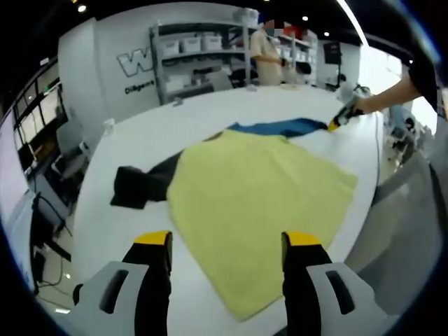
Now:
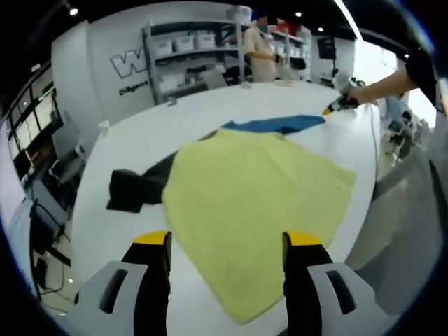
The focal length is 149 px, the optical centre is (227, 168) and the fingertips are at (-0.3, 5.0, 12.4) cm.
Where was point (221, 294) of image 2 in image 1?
[224, 292]
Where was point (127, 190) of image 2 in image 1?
[132, 187]
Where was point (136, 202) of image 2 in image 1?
[141, 199]
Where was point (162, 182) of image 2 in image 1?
[167, 180]
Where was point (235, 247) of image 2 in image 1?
[238, 246]
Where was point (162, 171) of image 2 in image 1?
[167, 169]
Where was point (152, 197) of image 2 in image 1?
[156, 194]
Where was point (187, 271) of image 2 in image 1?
[191, 269]
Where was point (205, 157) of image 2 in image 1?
[210, 157]
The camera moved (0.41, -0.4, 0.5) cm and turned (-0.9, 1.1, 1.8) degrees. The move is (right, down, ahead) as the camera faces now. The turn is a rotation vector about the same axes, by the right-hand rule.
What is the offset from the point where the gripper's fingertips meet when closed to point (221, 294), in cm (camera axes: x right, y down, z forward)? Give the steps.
In image 1: (224, 292)
Lens distortion: too large to triangulate
Depth by eye: about 14.1 cm
Right of the camera: about -0.7 cm
Down from the camera: about 16.2 cm
Offset = (right, down, depth) - fingertips = (-0.7, 16.2, 14.1) - (-0.3, 5.0, 12.4) = (-0.4, 11.2, 1.7) cm
Would closing now pinch that exact spot? no
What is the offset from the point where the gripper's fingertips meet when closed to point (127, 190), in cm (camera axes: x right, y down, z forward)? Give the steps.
In image 1: (132, 187)
Lens distortion: too large to triangulate
Depth by eye: about 25.3 cm
Right of the camera: about -20.4 cm
Down from the camera: about 4.6 cm
Offset = (right, down, depth) - fingertips = (-20.4, 4.6, 25.3) - (-0.3, 5.0, 12.4) = (-20.1, -0.4, 12.9) cm
Would closing now pinch that exact spot? no
